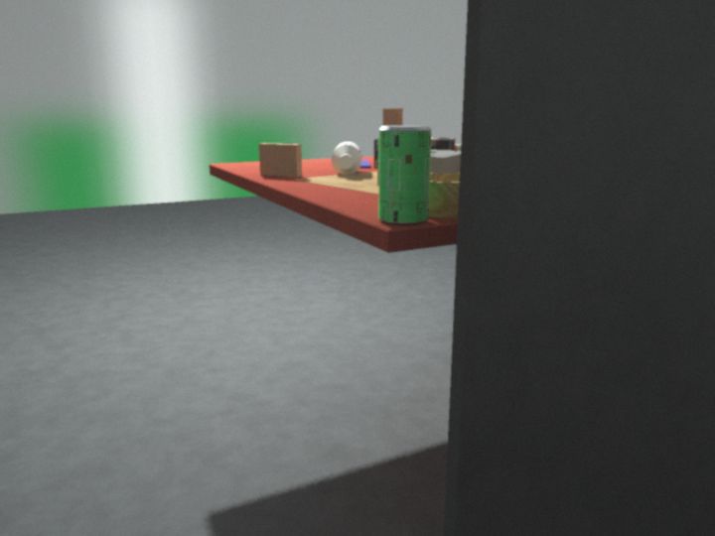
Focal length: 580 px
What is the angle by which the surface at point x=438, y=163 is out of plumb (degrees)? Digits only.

1

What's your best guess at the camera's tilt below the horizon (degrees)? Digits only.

16

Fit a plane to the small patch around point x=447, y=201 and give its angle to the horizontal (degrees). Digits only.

81

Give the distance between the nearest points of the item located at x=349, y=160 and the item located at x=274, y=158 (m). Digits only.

0.064

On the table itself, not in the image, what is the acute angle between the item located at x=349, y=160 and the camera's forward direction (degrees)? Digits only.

1

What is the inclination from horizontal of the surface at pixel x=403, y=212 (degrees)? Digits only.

90

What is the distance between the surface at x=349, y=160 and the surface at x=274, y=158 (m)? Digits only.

0.165

